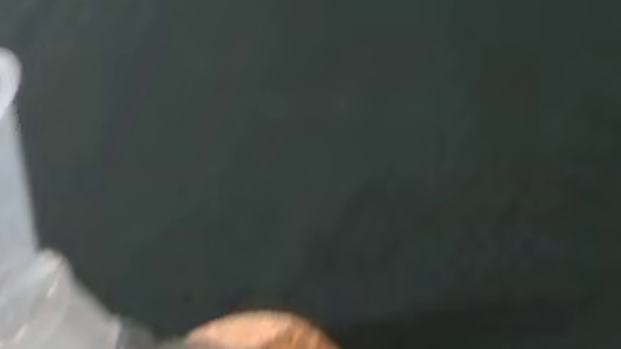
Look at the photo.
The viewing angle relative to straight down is 55°.
